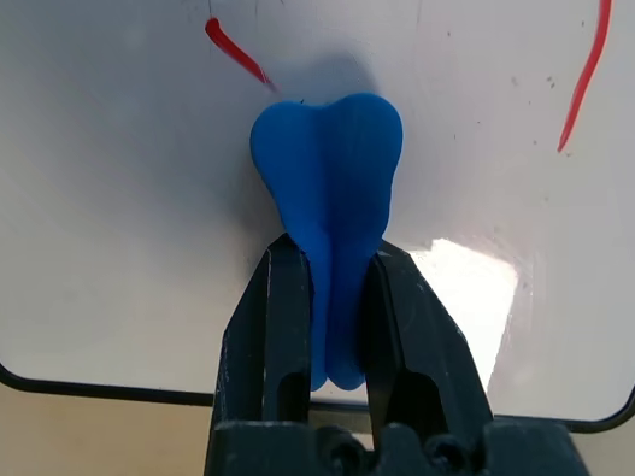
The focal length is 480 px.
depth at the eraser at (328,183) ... 10.5 centimetres
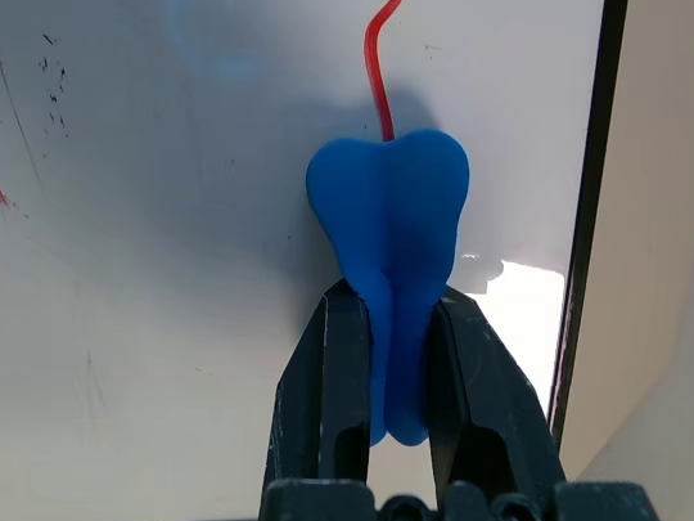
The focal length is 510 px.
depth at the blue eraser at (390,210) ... 10.5 centimetres
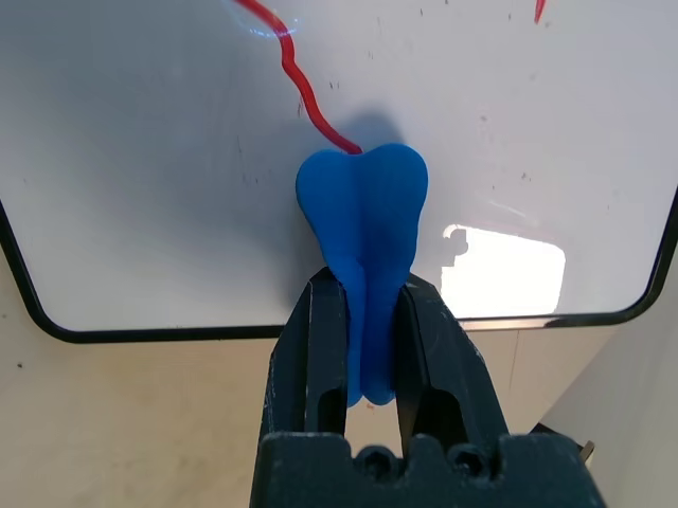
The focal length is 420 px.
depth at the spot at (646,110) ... 12.1 centimetres
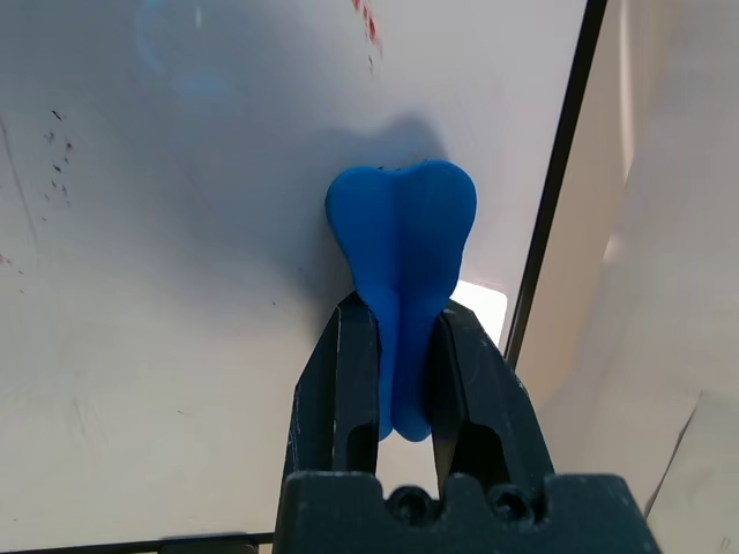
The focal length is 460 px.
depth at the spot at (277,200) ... 12.6 centimetres
